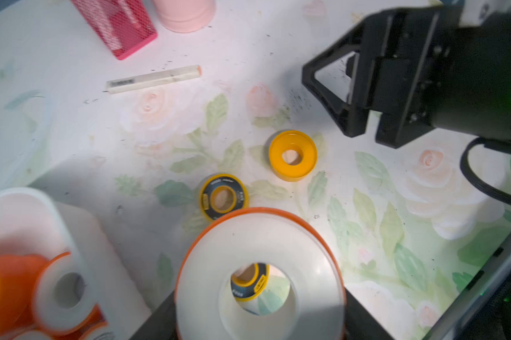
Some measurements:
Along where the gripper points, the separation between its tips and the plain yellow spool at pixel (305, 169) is 5.6 inches.
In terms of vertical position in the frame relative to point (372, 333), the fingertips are further up.
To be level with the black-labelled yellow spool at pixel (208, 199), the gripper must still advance 4.8 inches.
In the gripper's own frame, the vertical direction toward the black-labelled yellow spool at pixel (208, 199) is down.
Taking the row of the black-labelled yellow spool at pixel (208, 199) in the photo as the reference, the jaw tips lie below it.
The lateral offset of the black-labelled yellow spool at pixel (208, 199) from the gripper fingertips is 2.2 inches left.
